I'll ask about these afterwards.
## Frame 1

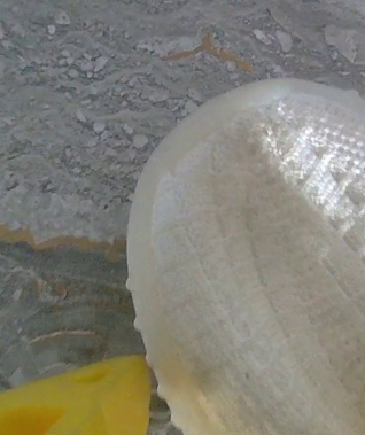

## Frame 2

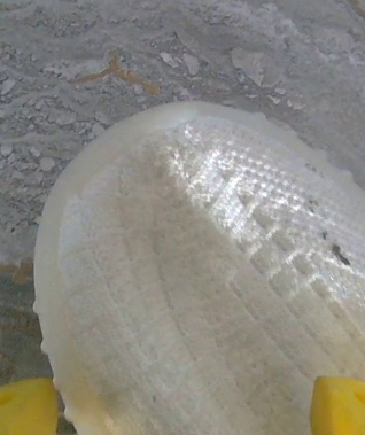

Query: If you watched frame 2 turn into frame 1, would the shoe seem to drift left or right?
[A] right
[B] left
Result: A
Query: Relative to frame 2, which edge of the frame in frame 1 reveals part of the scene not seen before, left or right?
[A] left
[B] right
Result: A
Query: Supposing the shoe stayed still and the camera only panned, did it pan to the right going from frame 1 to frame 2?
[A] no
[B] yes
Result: B
